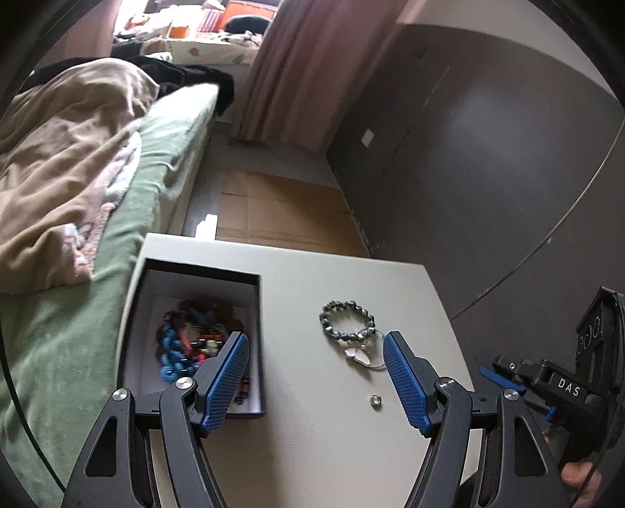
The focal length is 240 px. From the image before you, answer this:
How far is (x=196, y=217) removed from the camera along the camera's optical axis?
859 mm

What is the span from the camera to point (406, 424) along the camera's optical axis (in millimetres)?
217

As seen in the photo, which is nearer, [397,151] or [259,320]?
[259,320]

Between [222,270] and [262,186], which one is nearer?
[222,270]

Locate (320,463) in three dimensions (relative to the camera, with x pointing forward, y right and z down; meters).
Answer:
(0.166, 0.006, 0.172)

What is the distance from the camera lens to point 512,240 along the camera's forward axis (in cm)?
49.3

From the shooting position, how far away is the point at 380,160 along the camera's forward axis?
3.453 ft

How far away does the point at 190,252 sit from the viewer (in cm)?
24.9

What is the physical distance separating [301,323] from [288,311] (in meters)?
0.02

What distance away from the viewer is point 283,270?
28.8cm

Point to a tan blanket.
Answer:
(59, 164)

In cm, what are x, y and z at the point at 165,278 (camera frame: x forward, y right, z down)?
(17.9, -12.8, 0.6)

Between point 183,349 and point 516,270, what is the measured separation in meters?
0.72

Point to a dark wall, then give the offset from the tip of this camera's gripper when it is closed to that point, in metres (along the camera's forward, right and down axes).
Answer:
[488, 176], offset (0.424, 0.538, -0.328)

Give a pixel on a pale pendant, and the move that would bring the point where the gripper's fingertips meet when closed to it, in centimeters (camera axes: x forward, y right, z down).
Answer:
[361,354], offset (11.9, 5.2, 5.6)

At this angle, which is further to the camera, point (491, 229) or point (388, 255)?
point (388, 255)

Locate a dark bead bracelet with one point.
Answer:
[346,322]

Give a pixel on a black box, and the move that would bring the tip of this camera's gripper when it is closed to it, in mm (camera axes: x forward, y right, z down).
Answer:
(200, 270), offset (53, -94, -35)

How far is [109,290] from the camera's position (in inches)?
7.34

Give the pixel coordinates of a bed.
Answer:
(117, 219)

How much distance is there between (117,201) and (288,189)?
3.303ft

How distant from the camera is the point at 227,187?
103.1cm

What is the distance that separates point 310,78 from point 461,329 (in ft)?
4.76
